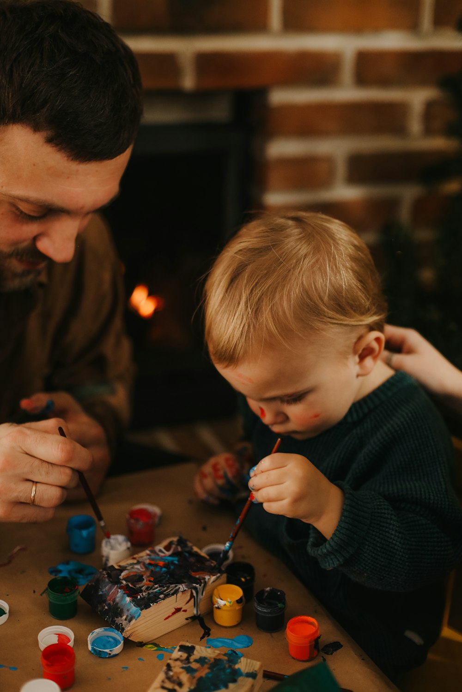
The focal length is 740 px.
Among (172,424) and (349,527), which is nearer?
(349,527)

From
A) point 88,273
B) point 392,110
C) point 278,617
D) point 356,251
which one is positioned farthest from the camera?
point 392,110

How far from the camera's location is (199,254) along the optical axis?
2.06 m

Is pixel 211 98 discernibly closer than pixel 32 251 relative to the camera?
No

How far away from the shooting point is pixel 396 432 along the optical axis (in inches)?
40.8

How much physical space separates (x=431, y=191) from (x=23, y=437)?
133 cm

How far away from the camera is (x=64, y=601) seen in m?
0.88

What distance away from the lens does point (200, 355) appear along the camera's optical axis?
213cm

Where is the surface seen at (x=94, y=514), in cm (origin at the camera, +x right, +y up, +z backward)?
(-21, -26, -114)

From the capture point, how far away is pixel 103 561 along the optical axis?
1010 millimetres

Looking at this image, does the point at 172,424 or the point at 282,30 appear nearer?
the point at 282,30

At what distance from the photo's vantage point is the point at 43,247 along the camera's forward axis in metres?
1.15

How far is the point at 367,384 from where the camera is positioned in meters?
1.11

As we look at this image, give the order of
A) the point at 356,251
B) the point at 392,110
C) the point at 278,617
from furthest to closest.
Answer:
the point at 392,110
the point at 356,251
the point at 278,617

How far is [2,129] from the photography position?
103 cm

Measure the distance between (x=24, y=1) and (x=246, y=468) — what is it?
0.79m

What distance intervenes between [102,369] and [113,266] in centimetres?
22

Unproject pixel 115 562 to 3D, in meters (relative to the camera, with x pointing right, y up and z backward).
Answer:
(-0.16, -0.29, -1.00)

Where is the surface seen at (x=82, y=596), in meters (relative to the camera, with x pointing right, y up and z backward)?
(-0.18, -0.31, -0.91)

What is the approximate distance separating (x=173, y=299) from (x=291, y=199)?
452 millimetres

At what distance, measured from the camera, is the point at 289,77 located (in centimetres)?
174

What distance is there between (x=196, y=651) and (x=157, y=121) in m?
1.37

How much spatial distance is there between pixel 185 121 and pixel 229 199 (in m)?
0.23
